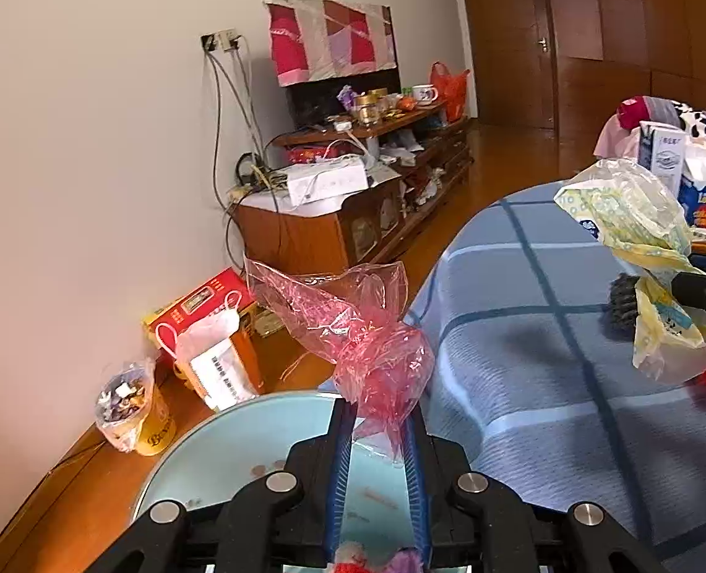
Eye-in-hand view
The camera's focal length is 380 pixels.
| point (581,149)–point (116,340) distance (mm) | 3613 |
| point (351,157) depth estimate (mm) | 1215 |
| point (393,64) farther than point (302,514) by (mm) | 1774 |
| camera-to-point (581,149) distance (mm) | 2834 |
